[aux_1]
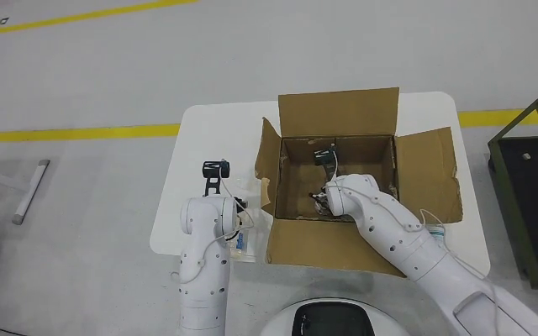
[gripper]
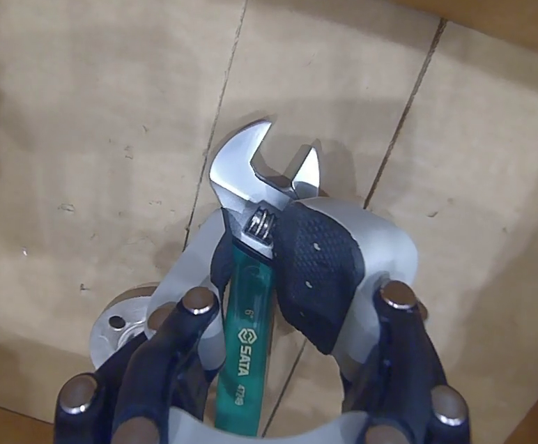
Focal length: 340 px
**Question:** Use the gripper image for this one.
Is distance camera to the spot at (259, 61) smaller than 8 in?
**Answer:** Yes.

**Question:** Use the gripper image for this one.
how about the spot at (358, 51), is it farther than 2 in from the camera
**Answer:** Yes.

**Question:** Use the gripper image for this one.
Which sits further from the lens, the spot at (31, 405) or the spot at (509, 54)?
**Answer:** The spot at (31, 405).

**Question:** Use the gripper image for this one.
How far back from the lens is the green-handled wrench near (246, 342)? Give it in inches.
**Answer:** Approx. 4.7 in.

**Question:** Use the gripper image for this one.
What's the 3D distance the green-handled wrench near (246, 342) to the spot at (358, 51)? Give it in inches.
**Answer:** Approx. 4.2 in.

